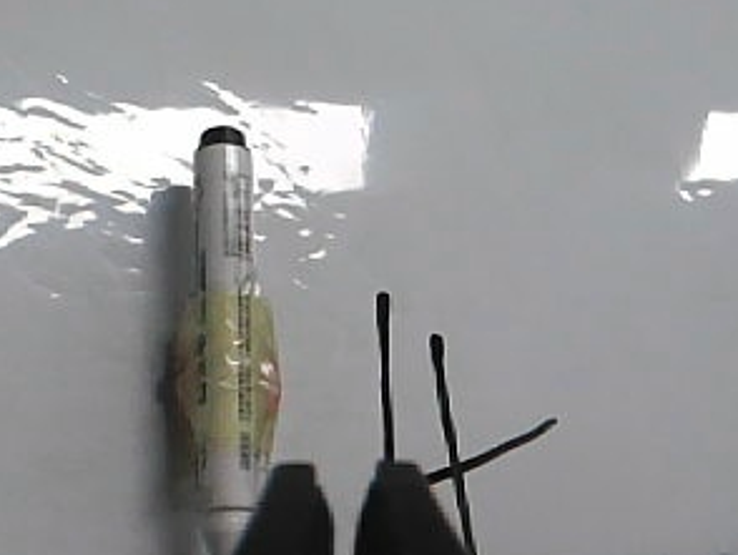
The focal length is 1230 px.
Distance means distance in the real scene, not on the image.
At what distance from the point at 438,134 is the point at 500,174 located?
26mm

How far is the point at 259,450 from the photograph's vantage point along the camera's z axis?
0.32 meters

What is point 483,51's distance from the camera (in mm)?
428

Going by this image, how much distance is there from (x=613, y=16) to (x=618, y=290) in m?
0.11

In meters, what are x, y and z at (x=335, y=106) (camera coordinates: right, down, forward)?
(-0.011, -0.054, 0.391)

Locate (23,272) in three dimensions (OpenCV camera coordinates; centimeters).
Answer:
(-9.2, -0.1, 32.8)

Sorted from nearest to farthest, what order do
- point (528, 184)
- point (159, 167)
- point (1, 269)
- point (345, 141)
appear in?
point (1, 269) < point (159, 167) < point (345, 141) < point (528, 184)

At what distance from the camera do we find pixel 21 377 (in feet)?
1.04

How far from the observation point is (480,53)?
0.43 metres

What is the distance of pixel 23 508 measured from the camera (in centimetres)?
30.9

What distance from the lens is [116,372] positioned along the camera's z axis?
0.33 meters

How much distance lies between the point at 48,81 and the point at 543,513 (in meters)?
0.19

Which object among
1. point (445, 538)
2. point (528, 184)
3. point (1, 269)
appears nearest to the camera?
point (445, 538)

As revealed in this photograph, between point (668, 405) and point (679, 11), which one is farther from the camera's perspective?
point (679, 11)

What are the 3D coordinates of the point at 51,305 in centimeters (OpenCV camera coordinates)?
(-8.4, 0.7, 32.8)

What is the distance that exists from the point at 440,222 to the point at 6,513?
0.16m

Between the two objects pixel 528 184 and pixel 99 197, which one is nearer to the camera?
pixel 99 197

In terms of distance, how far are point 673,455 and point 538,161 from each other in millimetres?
106

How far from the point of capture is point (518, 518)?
372mm

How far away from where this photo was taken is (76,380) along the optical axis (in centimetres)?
32.5

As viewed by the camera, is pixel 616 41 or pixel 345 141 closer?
pixel 345 141

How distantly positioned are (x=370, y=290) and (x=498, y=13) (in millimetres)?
125

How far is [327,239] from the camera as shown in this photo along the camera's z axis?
374 mm
